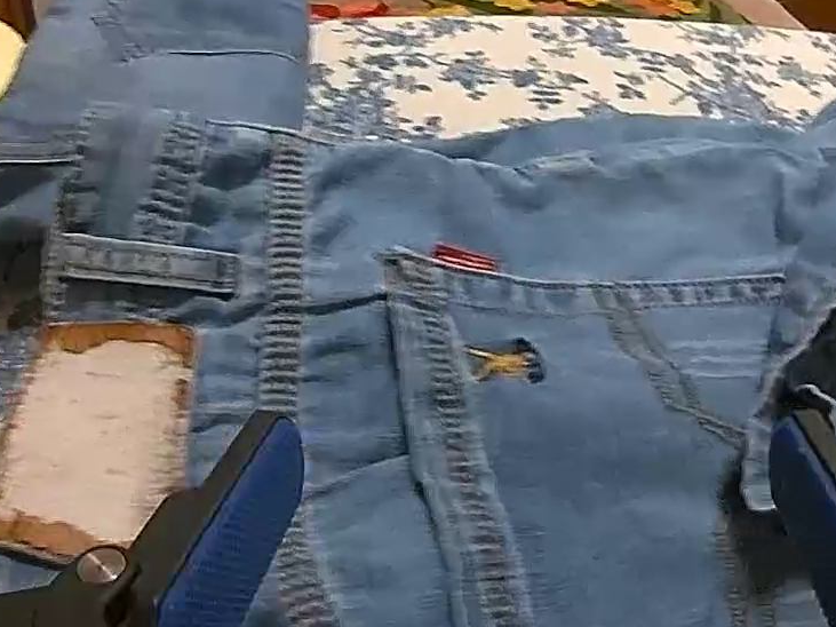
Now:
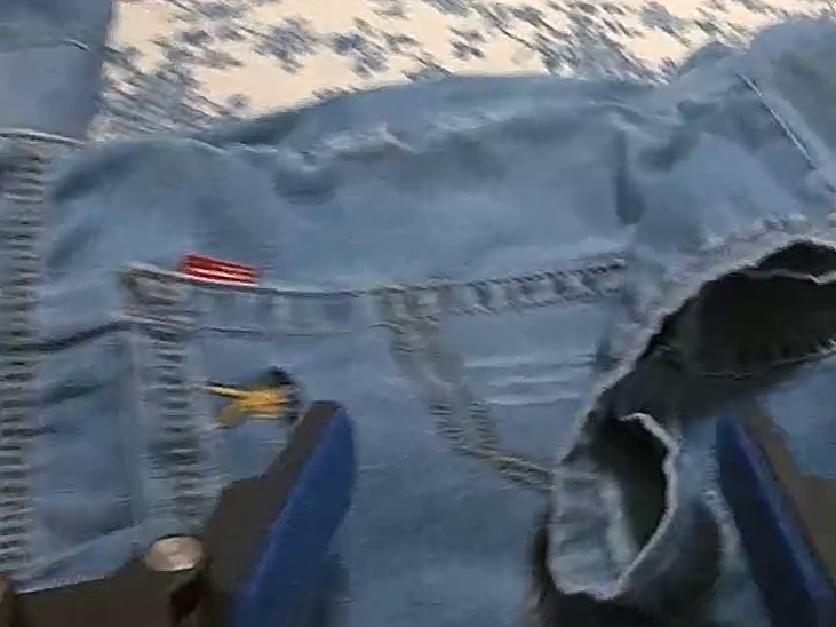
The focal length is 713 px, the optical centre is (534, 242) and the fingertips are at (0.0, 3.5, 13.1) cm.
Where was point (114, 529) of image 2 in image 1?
[378, 460]
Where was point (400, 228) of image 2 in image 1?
[603, 237]
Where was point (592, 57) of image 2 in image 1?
[739, 104]
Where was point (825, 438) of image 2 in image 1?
out of view
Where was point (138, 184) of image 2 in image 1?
[389, 183]
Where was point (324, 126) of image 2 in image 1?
[522, 149]
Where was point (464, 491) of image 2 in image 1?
[672, 439]
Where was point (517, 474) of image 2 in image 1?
[712, 428]
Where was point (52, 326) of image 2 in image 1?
[317, 293]
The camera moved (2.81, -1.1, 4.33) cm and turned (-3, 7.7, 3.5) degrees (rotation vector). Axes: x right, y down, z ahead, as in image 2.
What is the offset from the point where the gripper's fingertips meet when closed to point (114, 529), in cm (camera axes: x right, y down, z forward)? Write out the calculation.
In image 1: (378, 460)
Lens distortion: too large to triangulate
Depth ≈ 11.3 cm
Right of the camera ≈ -8.2 cm
Down from the camera ≈ 5.6 cm
Offset = (right, down, depth) - fingertips = (-8.2, 5.6, 11.3) - (0.0, 3.5, 13.1) = (-8.2, 2.1, -1.8) cm
If I closed now, would that point be between the fingertips? no
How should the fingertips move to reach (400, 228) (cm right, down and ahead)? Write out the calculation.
In image 1: (603, 237)
Lens distortion: small
Without the rotation = (603, 237) rotated by (3, -7.7, -3.5) degrees = (505, 198)
Parallax in x = 505 - 400 = 105 px
Pixels from centre = 505 - 534 = -29 px
Depth = (focal length · move right - pixels from centre · move ahead) / parallax = (713 · 2.81 - (-29) · 4.33) / 105 = (2003.53 - (-125.57)) / 105 = 2129.1 / 105 = 20.3 cm
Right of the camera = (x - centre x) · depth / focal length = (400 - 534) · 20.3 / 713 = -3.8 cm
Down from the camera = (y - centre y) · depth / focal length = (228 - 242) · 20.3 / 713 = -0.4 cm
Offset = (right, down, depth) - fingertips = (-3.8, -0.4, 20.3) - (0.0, 3.5, 13.1) = (-3.8, -3.9, 7.2) cm
If I closed now, would that point be between the fingertips? no
